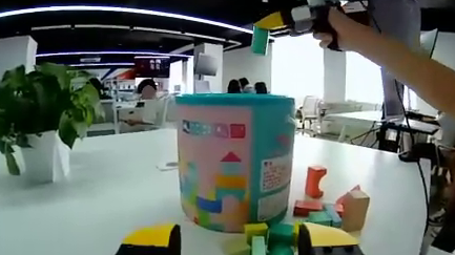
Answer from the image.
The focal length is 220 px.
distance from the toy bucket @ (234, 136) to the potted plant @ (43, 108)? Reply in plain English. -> In the real scene, the toy bucket @ (234, 136) and the potted plant @ (43, 108) are separated by 0.408 meters, point to point.
